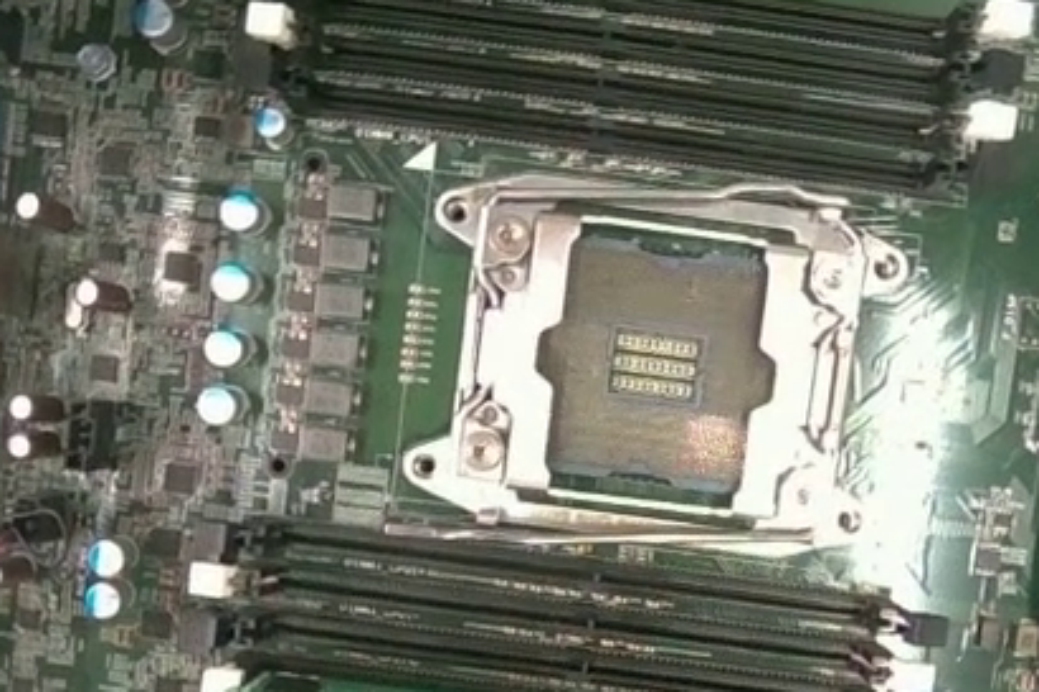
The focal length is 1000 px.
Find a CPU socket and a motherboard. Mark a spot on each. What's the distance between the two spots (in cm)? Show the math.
CPU socket: pixel (657, 363), depth ≈ 21.7 cm
Motherboard: pixel (551, 333), depth ≈ 21.6 cm
Gap across the image ≈ 2.4 cm
Depth gap = 21.7 - 21.6 = 0.1 cm
Total distance = sqrt(gap across the image^2 + depth gap^2) = sqrt(2.4^2 + 0.1^2) = 2.4 cm
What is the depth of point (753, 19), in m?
0.212
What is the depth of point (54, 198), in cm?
21.8
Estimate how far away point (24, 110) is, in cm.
21.8
